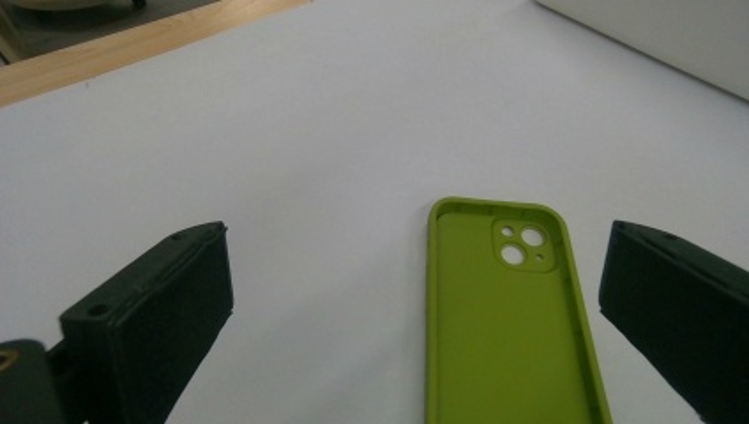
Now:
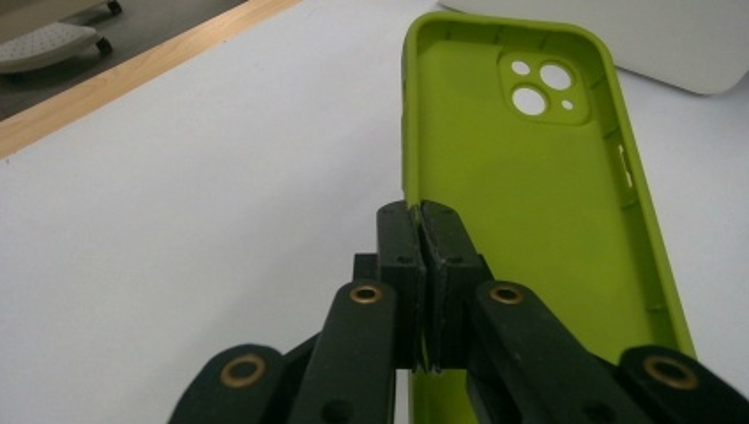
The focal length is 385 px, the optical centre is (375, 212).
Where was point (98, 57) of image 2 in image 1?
[129, 9]
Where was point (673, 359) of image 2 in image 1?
on the gripper
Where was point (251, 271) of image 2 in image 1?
[352, 232]
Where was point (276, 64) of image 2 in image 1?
[367, 31]
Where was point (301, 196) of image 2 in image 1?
[401, 165]
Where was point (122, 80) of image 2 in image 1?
[199, 24]
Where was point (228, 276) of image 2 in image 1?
[327, 234]
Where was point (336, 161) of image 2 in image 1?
[436, 136]
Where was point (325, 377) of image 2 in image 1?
on the gripper
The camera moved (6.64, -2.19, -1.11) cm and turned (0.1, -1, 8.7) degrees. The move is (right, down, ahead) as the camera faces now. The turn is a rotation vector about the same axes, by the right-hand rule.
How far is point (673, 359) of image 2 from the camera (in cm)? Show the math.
Match in image 1: it moves with the camera, so can't triangulate
Estimated depth ≈ 5.5 cm
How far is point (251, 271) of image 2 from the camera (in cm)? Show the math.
Match in image 1: (352, 232)
Lens distortion: small
Corrected for the turn = (352, 232) rotated by (-0.1, 1, -8.7) degrees = (362, 235)
Shift in x = 362 − 251 = 111 px
Pixels from centre = 362 − 375 = -13 px
Depth = (focal length × move right − pixels from centre × move ahead) ÷ shift = (385 × 6.64 − (-13) × (-1.11)) ÷ 111 = (2556.4 − 14.43) ÷ 111 = 2541.97 ÷ 111 = 22.9 cm
